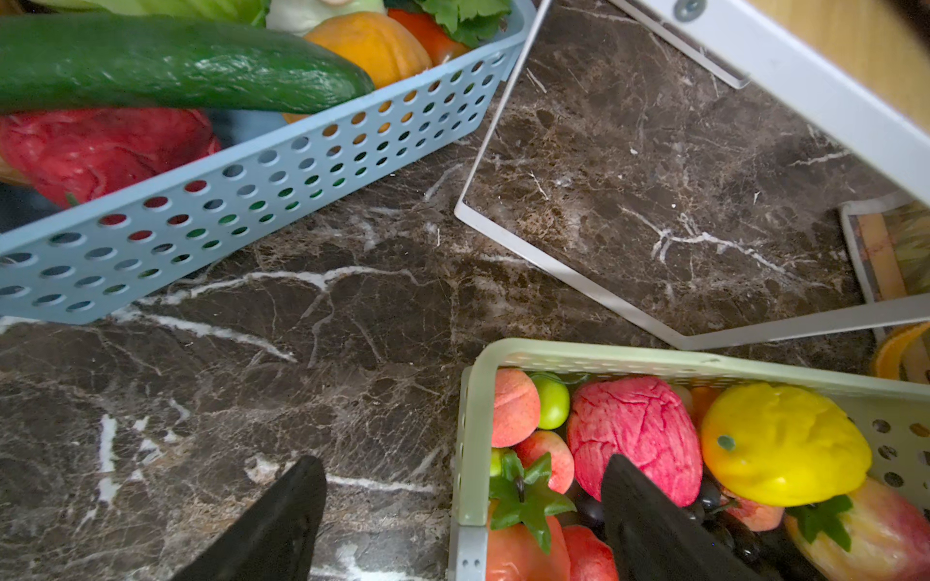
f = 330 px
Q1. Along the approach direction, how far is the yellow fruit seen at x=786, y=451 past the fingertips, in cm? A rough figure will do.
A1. 4 cm

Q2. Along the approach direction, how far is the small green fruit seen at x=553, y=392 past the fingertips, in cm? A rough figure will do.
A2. 8 cm

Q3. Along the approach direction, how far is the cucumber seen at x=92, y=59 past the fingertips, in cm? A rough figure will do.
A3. 8 cm

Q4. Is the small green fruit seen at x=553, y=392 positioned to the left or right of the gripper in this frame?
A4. Right

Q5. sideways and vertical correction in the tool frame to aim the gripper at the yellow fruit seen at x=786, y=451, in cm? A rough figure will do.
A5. Right 15 cm, then down 4 cm

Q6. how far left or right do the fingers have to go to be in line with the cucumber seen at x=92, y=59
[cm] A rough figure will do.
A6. Left 13 cm

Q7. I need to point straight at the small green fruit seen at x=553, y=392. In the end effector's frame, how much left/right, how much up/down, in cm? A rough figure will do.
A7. Right 6 cm, then down 5 cm

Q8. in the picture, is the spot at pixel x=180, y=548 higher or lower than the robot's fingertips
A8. Lower

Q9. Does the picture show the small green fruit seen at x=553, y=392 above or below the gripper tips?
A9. Above

